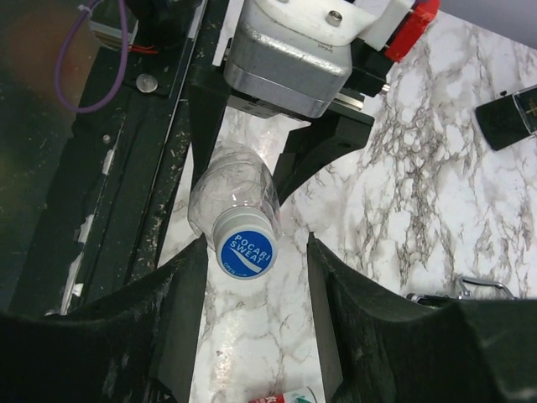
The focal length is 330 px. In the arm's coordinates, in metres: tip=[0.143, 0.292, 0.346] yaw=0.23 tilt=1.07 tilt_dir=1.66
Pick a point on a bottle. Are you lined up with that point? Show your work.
Bottle: at (233, 206)
Where the gripper would land, going straight down: (254, 247)
Offset right in the image ≈ -0.007 m
Offset up in the image ≈ 0.023 m
Image right, in the arm's axes = (cos(yaw), sin(yaw)) = (cos(0.23), sin(0.23)) = (0.974, 0.228)
Image up, in the arm's axes = (-sin(yaw), cos(yaw)) = (-0.228, 0.974)
Move = offset right × image right + offset up × image up = -0.007 × (0.974, 0.228) + 0.023 × (-0.228, 0.974) = (-0.012, 0.021) m
Target = tip + move = (0.143, 0.292) + (-0.012, 0.021) = (0.131, 0.313) m
Distance to move = √((-0.012)² + 0.021²) = 0.024 m
Lined up (within 0.02 m)? 0.024 ≥ 0.02, so no
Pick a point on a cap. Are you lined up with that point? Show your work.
Cap: at (243, 234)
Where the gripper would land, going straight down: (254, 247)
Offset right in the image ≈ -0.005 m
Offset up in the image ≈ 0.006 m
Image right, in the arm's axes = (cos(yaw), sin(yaw)) = (cos(0.23), sin(0.23)) = (0.974, 0.228)
Image up, in the arm's axes = (-sin(yaw), cos(yaw)) = (-0.228, 0.974)
Move = offset right × image right + offset up × image up = -0.005 × (0.974, 0.228) + 0.006 × (-0.228, 0.974) = (-0.006, 0.005) m
Target = tip + move = (0.143, 0.292) + (-0.006, 0.005) = (0.137, 0.297) m
Distance to move = √((-0.006)² + 0.005²) = 0.008 m
Lined up (within 0.02 m)? 0.008 < 0.02, so yes
